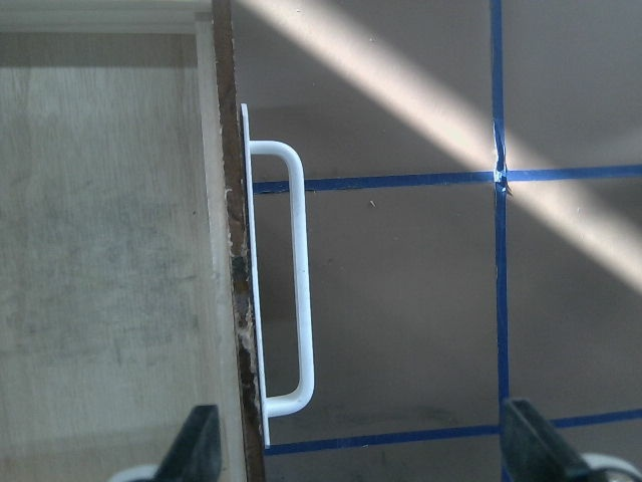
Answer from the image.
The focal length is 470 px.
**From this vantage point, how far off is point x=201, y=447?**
It's 12.3 centimeters away.

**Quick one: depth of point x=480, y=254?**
That's 42.5 centimeters.

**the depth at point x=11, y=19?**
26.1 centimeters.

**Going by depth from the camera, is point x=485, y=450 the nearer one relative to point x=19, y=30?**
No

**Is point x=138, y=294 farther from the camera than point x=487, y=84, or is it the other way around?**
Farther: point x=487, y=84

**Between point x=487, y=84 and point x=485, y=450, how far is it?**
The distance is about 34.0 centimeters.

